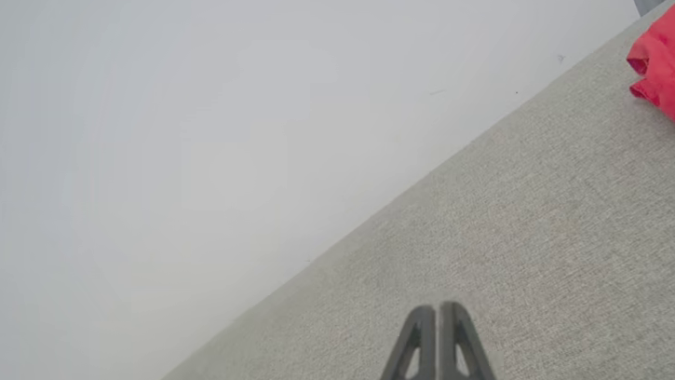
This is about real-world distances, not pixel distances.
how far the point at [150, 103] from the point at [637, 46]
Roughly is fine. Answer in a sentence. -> Measured point to point, the point at [150, 103] and the point at [637, 46] are 0.56 metres apart.
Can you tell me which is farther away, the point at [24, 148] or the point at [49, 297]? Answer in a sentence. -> Of the two, the point at [24, 148] and the point at [49, 297], the farther is the point at [49, 297].
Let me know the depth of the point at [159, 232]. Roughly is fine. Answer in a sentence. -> The distance between the lens and the point at [159, 232] is 0.71 metres.
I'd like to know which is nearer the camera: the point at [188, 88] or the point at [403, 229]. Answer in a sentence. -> Weighing the point at [188, 88] against the point at [403, 229] for camera distance, the nearer is the point at [403, 229].
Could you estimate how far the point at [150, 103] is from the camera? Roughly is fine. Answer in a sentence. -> The point at [150, 103] sits 0.64 metres from the camera.
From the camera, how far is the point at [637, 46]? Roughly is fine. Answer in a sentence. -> The camera is separated from the point at [637, 46] by 0.26 metres.
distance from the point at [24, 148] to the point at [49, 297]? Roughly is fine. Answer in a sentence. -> distance from the point at [24, 148] to the point at [49, 297] is roughly 0.24 metres
